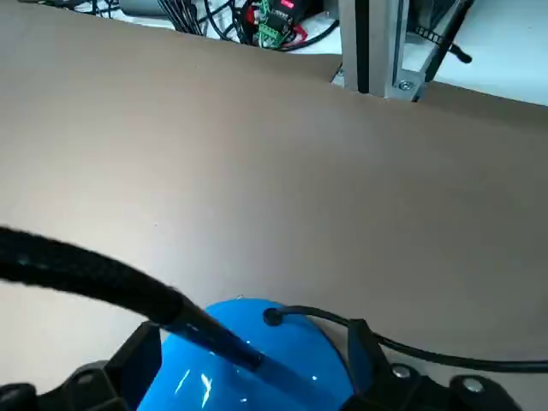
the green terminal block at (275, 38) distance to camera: 370 millimetres.
